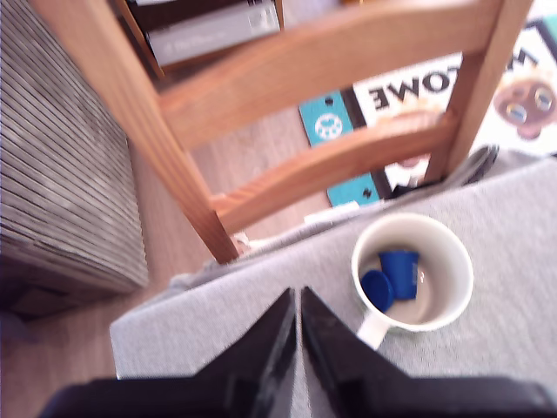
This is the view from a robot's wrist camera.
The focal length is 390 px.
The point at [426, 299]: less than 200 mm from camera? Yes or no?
No
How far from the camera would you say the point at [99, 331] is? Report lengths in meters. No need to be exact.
The point at [99, 331] is at a depth of 0.92 m.
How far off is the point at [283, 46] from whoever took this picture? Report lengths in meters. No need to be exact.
From the viewpoint of this photo, the point at [283, 46] is 0.27 m away.
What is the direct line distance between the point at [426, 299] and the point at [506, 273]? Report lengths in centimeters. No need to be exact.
The point at [506, 273] lies at a distance from the point at [426, 299] of about 7 cm.
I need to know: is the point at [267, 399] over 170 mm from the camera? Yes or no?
No
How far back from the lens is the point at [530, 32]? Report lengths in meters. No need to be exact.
The point at [530, 32] is at a depth of 1.05 m.
